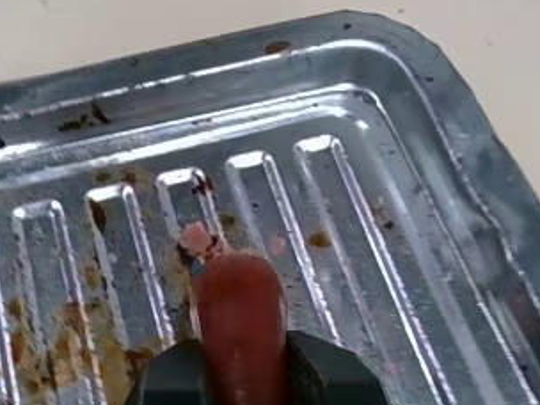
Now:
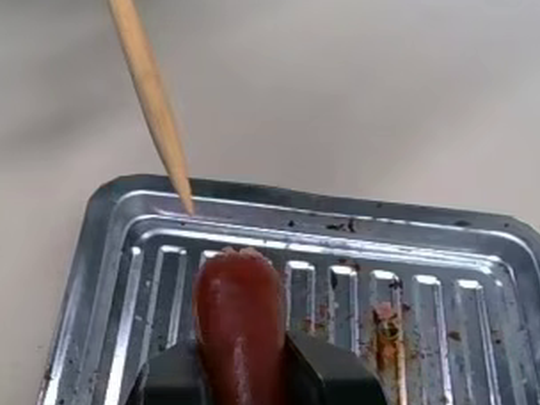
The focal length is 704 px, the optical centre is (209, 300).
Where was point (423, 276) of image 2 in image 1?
[242, 156]
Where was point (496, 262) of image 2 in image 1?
[349, 91]
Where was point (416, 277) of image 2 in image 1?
[231, 163]
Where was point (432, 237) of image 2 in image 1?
[237, 85]
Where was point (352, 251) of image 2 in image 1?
[117, 154]
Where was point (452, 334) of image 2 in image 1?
[314, 240]
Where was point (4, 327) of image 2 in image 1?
out of view
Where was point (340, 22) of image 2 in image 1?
out of view
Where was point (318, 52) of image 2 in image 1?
out of view
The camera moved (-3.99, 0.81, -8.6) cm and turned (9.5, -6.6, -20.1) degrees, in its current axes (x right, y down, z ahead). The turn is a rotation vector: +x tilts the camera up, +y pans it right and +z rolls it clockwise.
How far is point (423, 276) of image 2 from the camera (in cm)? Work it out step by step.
Same point in image 1: (242, 156)
Lens distortion: small
Corrected for the turn = (242, 156) rotated by (-9.5, 6.6, 20.1) degrees = (349, 305)
Parallax in x = 349 - 423 = -74 px
Pixels from centre = 349 - 209 = 140 px
Depth = (focal length * move right - pixels from centre * move ahead) / parallax = (704 * (-3.99) - 140 * (-8.6)) / (-74) = (-2808.96 - (-1204)) / (-74) = -1604.96 / (-74) = 21.7 cm
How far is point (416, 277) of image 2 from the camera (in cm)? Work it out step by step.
Same point in image 1: (231, 163)
Lens distortion: small
Corrected for the turn = (231, 163) rotated by (-9.5, 6.6, 20.1) degrees = (336, 308)
Parallax in x = 336 - 416 = -80 px
Pixels from centre = 336 - 209 = 127 px
Depth = (focal length * move right - pixels from centre * move ahead) / parallax = (704 * (-3.99) - 127 * (-8.6)) / (-80) = (-2808.96 - (-1092.2)) / (-80) = -1716.76 / (-80) = 21.5 cm
